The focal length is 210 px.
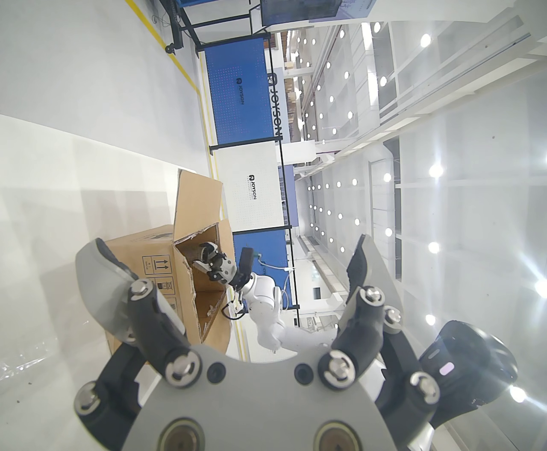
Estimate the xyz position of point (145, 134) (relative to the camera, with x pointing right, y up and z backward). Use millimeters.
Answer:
(-913, 743, -1571)

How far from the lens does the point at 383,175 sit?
4.714m

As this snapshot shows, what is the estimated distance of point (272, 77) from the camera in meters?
2.905

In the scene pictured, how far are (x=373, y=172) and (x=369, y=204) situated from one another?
823mm

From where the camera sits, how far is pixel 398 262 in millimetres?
4834

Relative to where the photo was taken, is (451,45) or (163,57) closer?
(163,57)

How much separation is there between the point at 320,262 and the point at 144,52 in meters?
6.606

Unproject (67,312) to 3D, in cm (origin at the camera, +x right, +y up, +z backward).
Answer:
(-30.4, -13.0, -30.1)

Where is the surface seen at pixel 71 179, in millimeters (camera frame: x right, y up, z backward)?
(-319, 84, -327)

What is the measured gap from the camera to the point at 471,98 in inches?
108.85

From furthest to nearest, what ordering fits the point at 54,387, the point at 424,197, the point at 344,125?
the point at 344,125
the point at 424,197
the point at 54,387

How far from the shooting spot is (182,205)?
34.0cm

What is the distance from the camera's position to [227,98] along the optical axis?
3.028 m

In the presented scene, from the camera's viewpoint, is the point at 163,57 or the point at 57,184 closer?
the point at 57,184

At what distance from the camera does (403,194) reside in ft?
14.047

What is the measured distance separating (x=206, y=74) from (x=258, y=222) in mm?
2389

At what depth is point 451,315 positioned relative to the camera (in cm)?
354.7

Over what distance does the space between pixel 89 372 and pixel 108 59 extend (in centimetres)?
173.5

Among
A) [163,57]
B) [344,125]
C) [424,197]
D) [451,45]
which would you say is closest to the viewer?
[163,57]

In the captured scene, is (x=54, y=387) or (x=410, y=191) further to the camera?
(x=410, y=191)

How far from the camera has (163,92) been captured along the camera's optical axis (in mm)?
1896

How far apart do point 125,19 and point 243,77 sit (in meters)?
1.894

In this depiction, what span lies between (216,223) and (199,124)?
9.126ft
